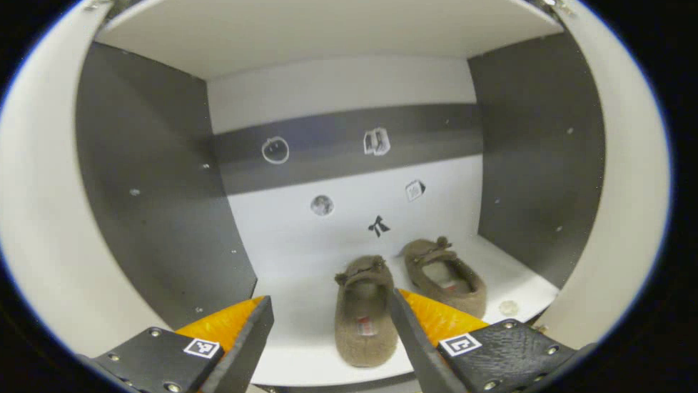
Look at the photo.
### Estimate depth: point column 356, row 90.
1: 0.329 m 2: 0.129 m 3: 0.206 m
1: 0.329 m

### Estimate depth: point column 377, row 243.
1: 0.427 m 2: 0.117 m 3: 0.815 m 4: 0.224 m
1: 0.427 m

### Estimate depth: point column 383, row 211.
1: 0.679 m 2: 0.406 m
2: 0.406 m

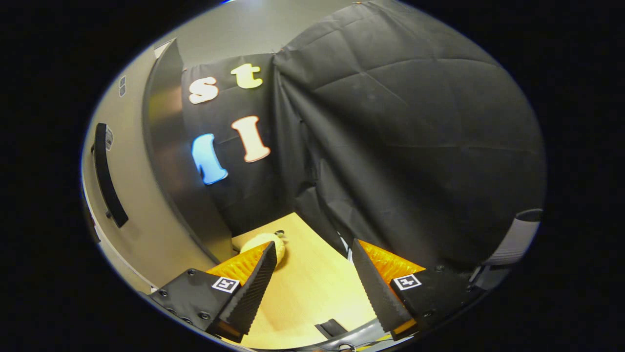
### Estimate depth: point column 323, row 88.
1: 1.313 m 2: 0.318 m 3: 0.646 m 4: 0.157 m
3: 0.646 m

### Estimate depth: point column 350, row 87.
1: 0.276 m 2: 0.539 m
2: 0.539 m

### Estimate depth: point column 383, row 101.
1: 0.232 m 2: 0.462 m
2: 0.462 m

